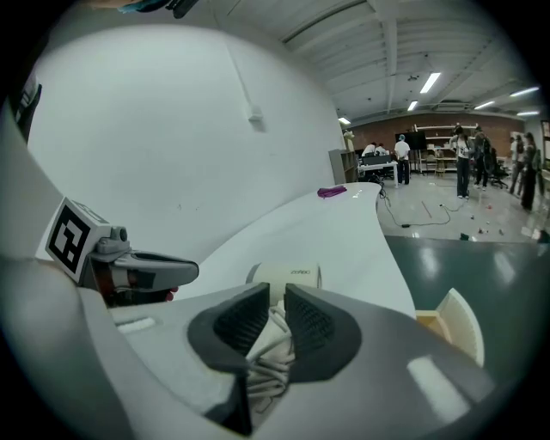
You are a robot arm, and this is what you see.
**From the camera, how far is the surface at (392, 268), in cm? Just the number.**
19.0

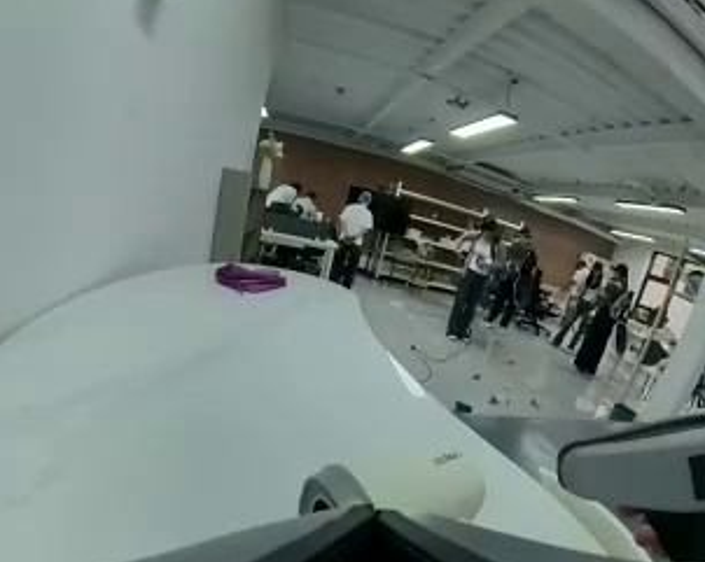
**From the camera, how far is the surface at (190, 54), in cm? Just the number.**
80.1

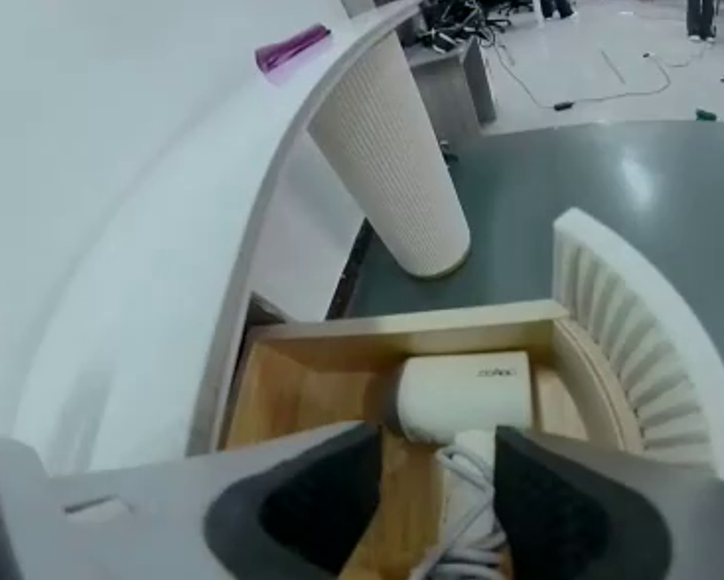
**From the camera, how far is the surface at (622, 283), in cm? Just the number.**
9.8

